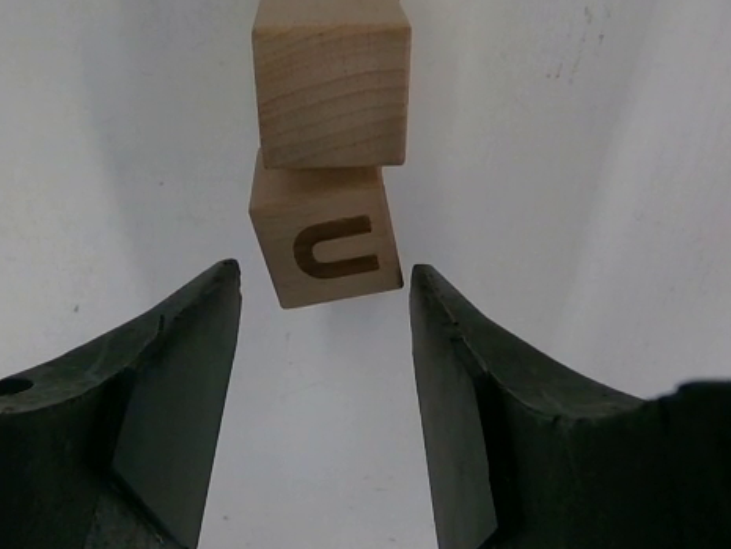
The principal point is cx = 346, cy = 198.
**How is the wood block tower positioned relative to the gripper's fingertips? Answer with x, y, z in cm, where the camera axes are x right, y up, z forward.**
(0.3, 4.9, -3.6)

